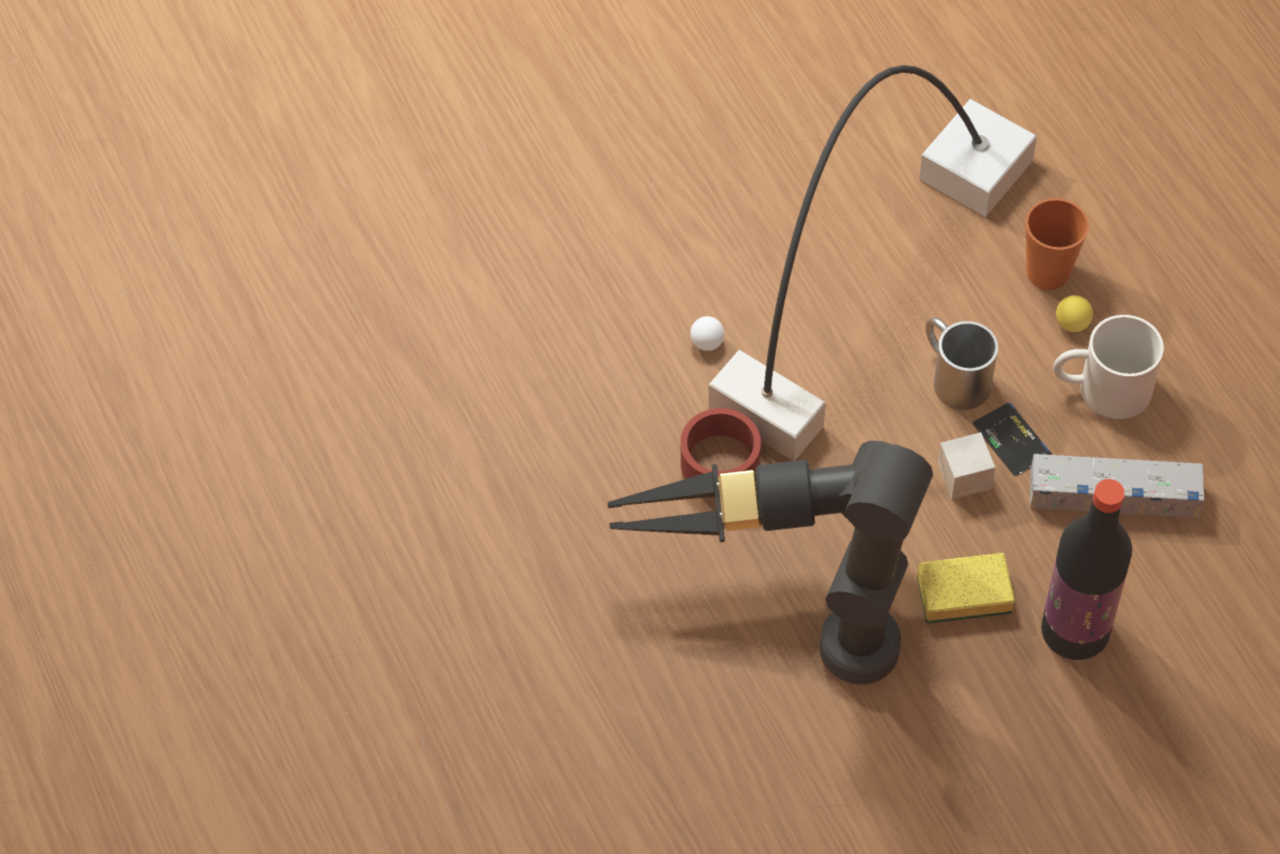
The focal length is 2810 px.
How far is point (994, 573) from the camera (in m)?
3.106
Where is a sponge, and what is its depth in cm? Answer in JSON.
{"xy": [965, 588], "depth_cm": 309.7}
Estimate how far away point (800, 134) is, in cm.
346.6
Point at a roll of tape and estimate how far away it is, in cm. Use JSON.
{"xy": [719, 427], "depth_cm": 322.5}
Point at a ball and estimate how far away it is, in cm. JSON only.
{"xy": [707, 333], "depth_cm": 327.0}
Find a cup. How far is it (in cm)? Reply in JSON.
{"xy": [1053, 241], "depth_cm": 334.1}
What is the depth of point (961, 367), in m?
3.183
